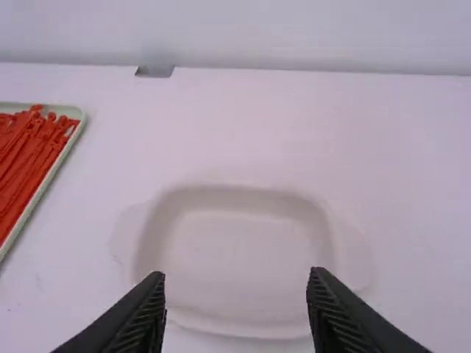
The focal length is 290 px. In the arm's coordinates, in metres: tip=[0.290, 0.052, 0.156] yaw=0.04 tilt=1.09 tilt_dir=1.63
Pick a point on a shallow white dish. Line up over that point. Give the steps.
Shallow white dish: at (236, 249)
Going straight down, the gripper lands at: (249, 350)
Gap right in the image ≈ -0.011 m
Gap up in the image ≈ 0.094 m
Image right, in the arm's axes = (cos(yaw), sin(yaw)) = (cos(0.04), sin(0.04)) = (0.999, 0.040)
Image up, in the arm's axes = (-sin(yaw), cos(yaw)) = (-0.040, 0.999)
Move = gap right × image right + gap up × image up = -0.011 × (0.999, 0.040) + 0.094 × (-0.040, 0.999) = (-0.015, 0.093) m
New position = tip + move = (0.290, 0.052) + (-0.015, 0.093) = (0.275, 0.145) m
Distance to move = √((-0.015)² + 0.093²) = 0.094 m
Lined up before the move (within 0.02 m)? 0.094 ≥ 0.02, so no
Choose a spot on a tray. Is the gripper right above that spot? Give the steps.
Tray: at (72, 112)
Going straight down, the gripper lands at: (249, 350)
Gap right in the image ≈ -0.263 m
Gap up in the image ≈ 0.317 m
Image right, in the arm's axes = (cos(yaw), sin(yaw)) = (cos(0.04), sin(0.04)) = (0.999, 0.040)
Image up, in the arm's axes = (-sin(yaw), cos(yaw)) = (-0.040, 0.999)
Move = gap right × image right + gap up × image up = -0.263 × (0.999, 0.040) + 0.317 × (-0.040, 0.999) = (-0.275, 0.306) m
New position = tip + move = (0.290, 0.052) + (-0.275, 0.306) = (0.015, 0.358) m
Distance to move = √((-0.275)² + 0.306²) = 0.411 m
Lined up (within 0.02 m)? 0.411 ≥ 0.02, so no
